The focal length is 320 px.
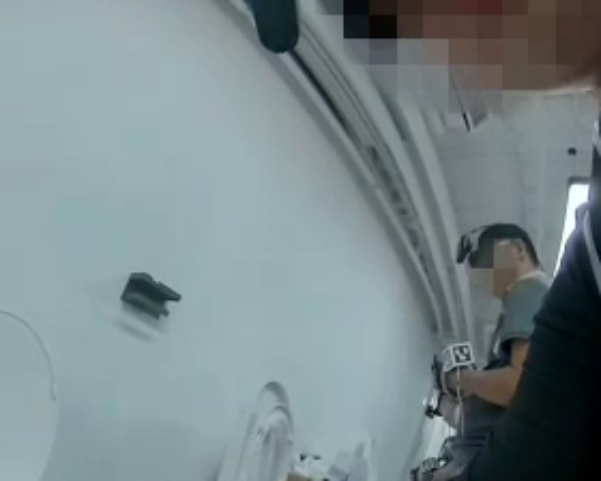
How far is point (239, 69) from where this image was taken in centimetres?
155.1

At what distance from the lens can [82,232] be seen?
0.861 metres

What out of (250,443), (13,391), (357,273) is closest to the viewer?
(13,391)

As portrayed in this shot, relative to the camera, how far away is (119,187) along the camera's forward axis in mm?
988

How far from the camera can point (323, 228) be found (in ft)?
6.460

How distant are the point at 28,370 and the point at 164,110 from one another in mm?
1040

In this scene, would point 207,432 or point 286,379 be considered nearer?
point 207,432

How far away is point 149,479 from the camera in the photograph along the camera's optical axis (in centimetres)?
91.1

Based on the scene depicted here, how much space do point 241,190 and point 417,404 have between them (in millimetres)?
3527

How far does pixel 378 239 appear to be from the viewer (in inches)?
103.13

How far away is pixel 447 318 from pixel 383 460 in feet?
5.420

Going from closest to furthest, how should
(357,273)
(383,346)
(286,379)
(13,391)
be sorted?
(13,391) → (286,379) → (357,273) → (383,346)

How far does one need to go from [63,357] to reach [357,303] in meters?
1.892

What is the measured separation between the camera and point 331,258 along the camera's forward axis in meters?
2.032

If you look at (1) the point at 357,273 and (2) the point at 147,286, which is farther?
(1) the point at 357,273

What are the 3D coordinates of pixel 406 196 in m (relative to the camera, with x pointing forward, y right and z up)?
(2.599, 0.766, 0.330)

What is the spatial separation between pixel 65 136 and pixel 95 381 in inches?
31.63

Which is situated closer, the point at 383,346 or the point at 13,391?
the point at 13,391

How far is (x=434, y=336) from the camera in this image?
4047mm

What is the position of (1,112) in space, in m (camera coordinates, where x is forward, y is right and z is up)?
(0.703, -0.779, 0.456)

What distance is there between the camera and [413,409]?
11.953ft

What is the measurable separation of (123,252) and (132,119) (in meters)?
0.477

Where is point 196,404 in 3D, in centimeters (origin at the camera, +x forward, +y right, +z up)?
(114.0, -38.3, -64.6)
